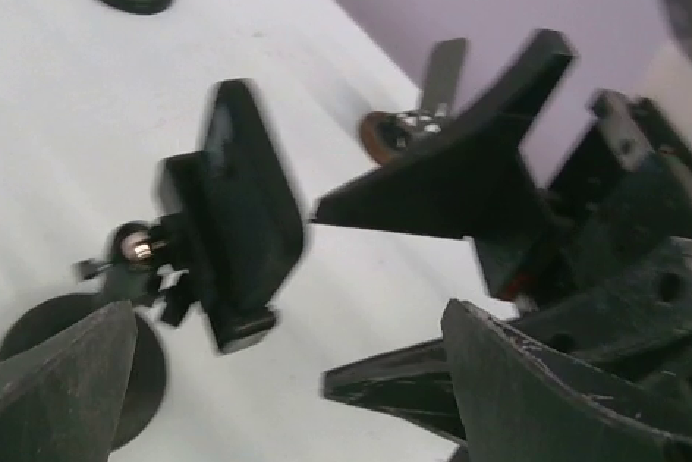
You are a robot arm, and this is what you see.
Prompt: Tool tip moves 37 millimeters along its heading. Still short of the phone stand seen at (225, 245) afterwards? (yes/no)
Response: yes

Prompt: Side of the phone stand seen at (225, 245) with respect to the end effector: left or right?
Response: The phone stand seen at (225, 245) lies to the gripper's left.

